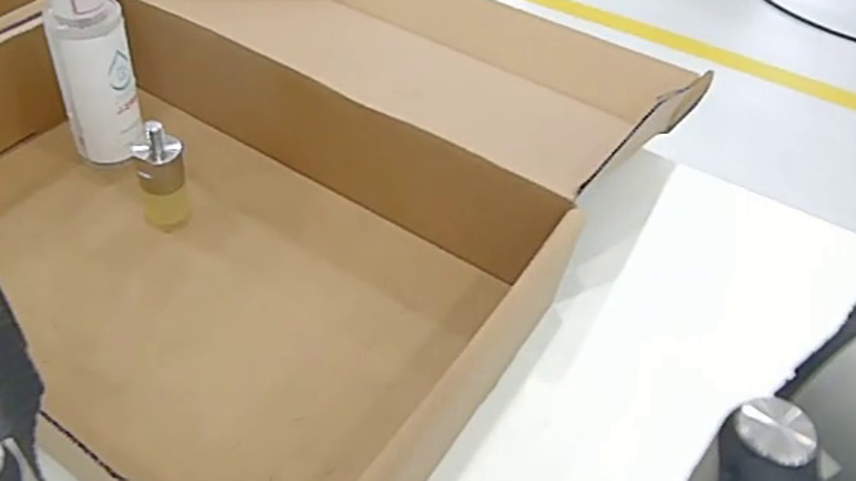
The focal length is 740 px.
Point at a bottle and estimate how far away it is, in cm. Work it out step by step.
Pixel: (85, 62)
Opposite edges: (50, 49), (125, 33)
Span in the image = √((125 - 50)² + (49 - 33)²) = 77 px
Real span ≈ 4.0 cm
Distance from the camera = focal length · real span / span in the image = 740 · 4.0 / 77 = 38.4 cm
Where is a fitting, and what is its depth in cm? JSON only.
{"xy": [160, 182], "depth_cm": 39.8}
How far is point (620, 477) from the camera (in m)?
0.330
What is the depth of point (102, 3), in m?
0.390
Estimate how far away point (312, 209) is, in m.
0.438
